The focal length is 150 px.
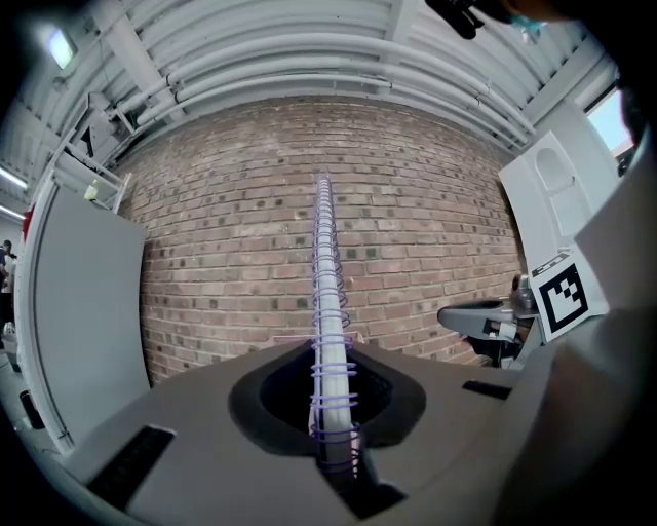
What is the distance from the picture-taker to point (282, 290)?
21.93 inches

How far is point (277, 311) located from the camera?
0.543 metres

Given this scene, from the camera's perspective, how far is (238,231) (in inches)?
23.12

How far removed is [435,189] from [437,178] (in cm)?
9.7

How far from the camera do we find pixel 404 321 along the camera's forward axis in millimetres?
557

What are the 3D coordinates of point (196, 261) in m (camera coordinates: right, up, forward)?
(-0.563, 0.008, 0.557)

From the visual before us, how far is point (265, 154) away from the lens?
661mm

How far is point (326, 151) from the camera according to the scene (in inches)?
26.70

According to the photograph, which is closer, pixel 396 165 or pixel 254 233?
pixel 254 233

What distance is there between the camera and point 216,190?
617 millimetres

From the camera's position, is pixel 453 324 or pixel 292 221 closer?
pixel 453 324

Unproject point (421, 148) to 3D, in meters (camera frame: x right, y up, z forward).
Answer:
(0.576, 0.701, 0.730)

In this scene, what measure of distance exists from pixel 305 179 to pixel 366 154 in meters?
0.355

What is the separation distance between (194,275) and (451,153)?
1.635 metres

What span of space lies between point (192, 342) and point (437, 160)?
1594 mm

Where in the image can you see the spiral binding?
[330,307]

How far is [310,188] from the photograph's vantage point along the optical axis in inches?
24.95

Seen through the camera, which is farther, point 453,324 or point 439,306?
point 439,306
